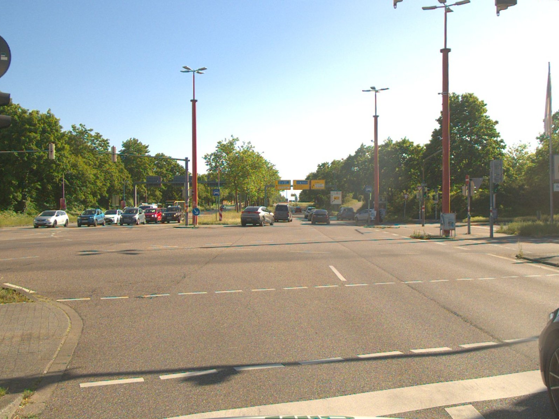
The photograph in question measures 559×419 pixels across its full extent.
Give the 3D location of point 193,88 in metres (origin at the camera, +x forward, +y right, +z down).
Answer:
(47.63, -7.28, -9.78)

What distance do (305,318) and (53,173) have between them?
215ft

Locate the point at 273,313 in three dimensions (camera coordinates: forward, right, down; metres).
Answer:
(8.54, -0.09, 1.49)

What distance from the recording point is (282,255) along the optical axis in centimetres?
1855

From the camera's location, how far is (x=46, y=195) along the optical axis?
253 ft

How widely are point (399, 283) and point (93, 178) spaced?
71.5m

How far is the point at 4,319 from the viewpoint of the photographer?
26.0ft

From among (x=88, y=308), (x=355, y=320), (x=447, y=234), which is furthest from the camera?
(x=447, y=234)

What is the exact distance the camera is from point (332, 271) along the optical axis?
45.9ft

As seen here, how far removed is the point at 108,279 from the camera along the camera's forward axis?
12.2m

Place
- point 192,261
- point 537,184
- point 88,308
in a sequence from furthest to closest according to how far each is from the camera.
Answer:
point 537,184, point 192,261, point 88,308

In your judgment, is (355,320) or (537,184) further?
(537,184)

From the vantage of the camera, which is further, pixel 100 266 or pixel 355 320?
pixel 100 266

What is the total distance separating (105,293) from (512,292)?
7669 millimetres

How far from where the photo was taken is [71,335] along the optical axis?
23.0 ft

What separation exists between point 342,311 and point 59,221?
46130 millimetres

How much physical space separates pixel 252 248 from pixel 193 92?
97.2ft

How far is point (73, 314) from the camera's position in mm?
8453

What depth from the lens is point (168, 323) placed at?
7748mm

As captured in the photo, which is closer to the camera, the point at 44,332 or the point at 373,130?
the point at 44,332

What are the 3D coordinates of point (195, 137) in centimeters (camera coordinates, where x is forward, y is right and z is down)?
(4790, -710, -583)

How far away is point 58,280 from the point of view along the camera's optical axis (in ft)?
39.7

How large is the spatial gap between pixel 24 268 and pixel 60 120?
55.5m
